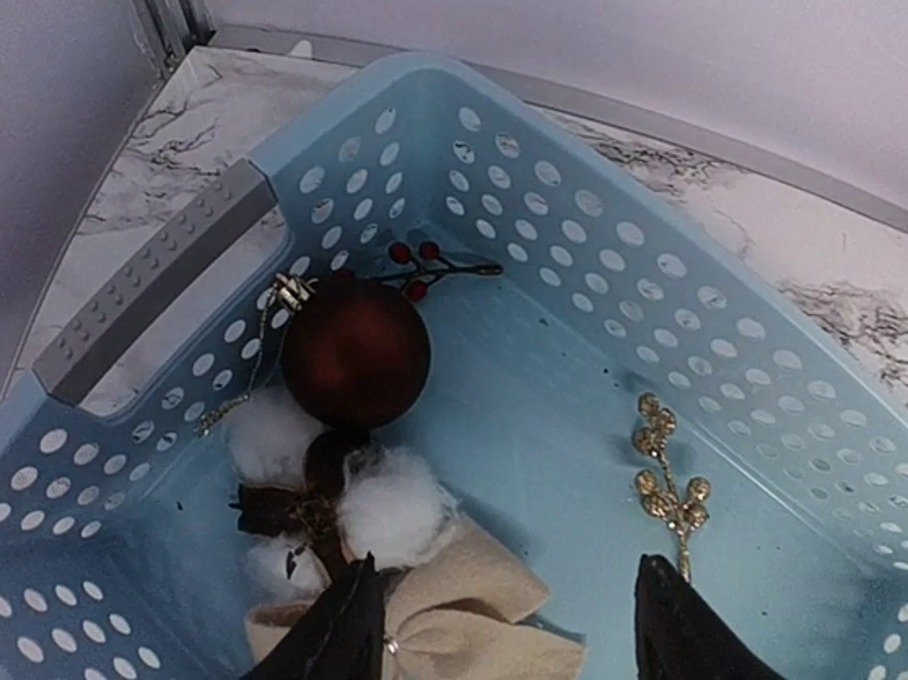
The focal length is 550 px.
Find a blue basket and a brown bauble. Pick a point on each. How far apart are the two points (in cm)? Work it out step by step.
Blue basket: at (853, 553), depth ≈ 18.7 cm
Brown bauble: at (357, 347), depth ≈ 15.9 cm
Gap across the image ≈ 21.7 cm
Depth gap = 18.7 - 15.9 = 2.8 cm
Distance = √(gap across the image² + depth gap²) = √(21.7² + 2.8²) = 21.9 cm
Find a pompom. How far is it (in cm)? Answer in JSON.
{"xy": [397, 516], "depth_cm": 15.4}
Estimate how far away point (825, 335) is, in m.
0.14
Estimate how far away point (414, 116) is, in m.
0.17
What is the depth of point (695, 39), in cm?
24.6
